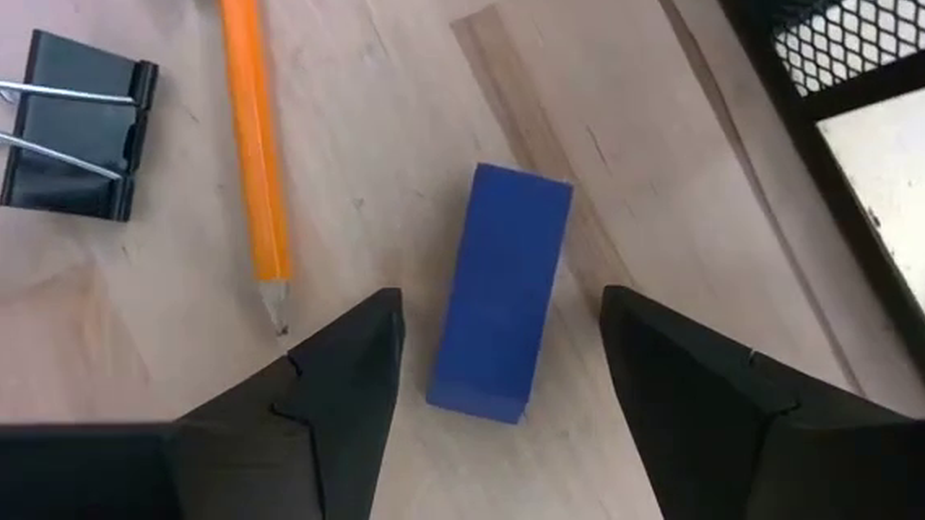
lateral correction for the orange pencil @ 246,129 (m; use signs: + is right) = -0.052
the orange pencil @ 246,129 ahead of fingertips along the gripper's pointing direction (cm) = 0.6
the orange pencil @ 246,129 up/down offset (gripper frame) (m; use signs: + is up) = 0.038
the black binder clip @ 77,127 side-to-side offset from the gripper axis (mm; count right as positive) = -82
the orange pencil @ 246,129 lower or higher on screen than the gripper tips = higher
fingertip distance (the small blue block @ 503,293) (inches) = 0.4
